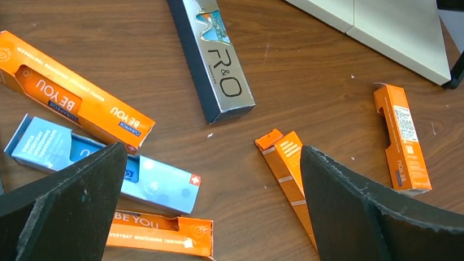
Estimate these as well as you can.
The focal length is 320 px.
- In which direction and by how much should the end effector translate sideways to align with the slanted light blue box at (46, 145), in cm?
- left 14.5 cm
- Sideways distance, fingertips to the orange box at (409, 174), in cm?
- right 25.5 cm
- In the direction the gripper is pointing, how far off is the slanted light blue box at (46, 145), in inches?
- 2.6 in
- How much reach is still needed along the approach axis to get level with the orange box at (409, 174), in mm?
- 128 mm
